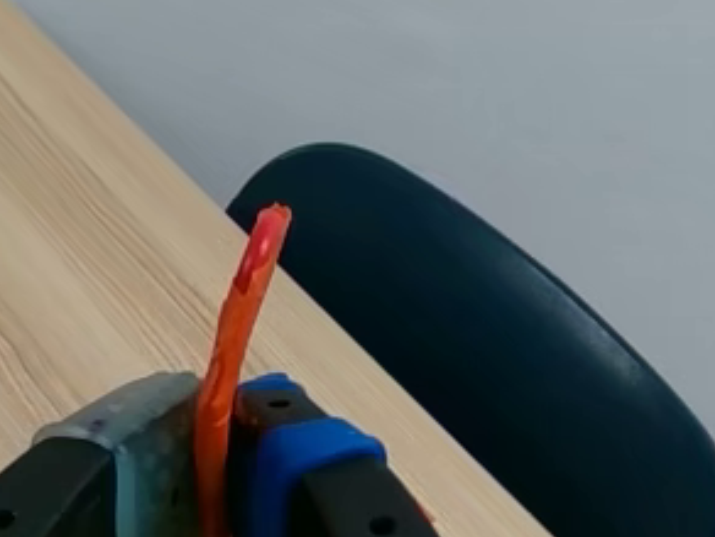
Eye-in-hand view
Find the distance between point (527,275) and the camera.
67.4 centimeters

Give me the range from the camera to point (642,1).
98.9 centimeters

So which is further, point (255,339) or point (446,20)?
point (446,20)

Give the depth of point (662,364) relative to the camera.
132.2 centimeters

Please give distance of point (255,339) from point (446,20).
47.3 centimeters

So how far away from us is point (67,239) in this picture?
64.5 centimeters

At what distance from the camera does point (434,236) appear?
69.8 centimeters

